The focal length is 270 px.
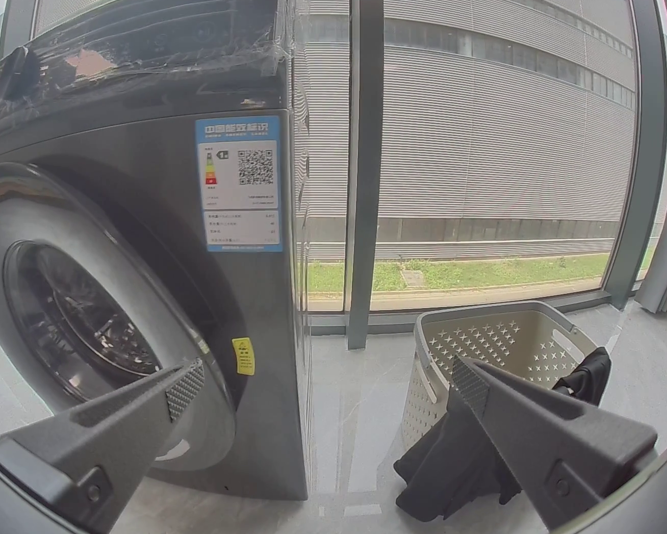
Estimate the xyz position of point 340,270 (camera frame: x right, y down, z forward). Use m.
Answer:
(0.025, 0.014, 0.964)

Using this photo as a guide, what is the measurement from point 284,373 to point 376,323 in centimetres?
77.5

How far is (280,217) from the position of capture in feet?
0.671

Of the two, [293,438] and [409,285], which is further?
[409,285]

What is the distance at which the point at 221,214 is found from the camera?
0.199 m

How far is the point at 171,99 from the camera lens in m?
0.152

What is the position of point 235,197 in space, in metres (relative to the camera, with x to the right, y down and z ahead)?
(-0.077, -0.053, 0.194)

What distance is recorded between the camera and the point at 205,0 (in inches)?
4.80

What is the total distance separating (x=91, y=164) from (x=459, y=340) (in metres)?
0.718

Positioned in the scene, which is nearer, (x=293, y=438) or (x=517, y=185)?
(x=293, y=438)

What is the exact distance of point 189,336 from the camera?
196mm

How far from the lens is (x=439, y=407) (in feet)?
1.329

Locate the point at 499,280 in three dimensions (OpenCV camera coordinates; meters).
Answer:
(0.722, 0.076, 1.055)

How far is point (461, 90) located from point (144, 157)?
0.923 meters

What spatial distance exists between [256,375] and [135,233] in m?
0.191

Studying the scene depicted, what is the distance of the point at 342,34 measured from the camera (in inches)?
24.47

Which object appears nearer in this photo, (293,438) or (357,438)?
(293,438)

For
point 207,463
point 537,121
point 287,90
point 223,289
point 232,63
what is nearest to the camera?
point 232,63

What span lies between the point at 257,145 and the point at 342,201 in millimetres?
681

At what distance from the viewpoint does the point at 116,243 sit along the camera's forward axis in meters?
0.159

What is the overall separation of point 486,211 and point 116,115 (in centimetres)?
107.1

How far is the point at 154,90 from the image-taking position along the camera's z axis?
0.146 m

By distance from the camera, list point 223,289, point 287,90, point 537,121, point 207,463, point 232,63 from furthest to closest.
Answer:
point 537,121 > point 207,463 > point 223,289 > point 287,90 > point 232,63
